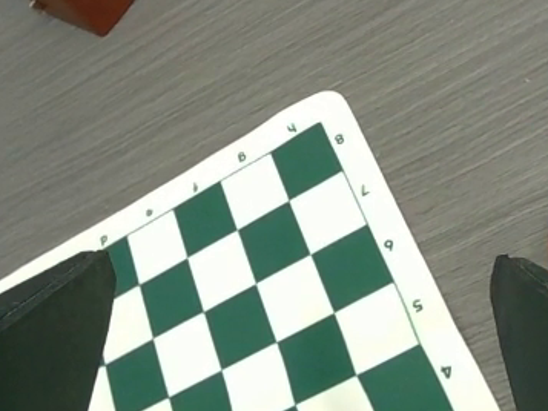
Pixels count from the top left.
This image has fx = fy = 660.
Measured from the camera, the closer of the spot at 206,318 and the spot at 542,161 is the spot at 542,161.
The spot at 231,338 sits 39 cm from the camera.
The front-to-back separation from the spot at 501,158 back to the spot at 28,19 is 21 cm.
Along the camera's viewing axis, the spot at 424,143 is 37 cm out.
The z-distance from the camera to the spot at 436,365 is 33 cm.
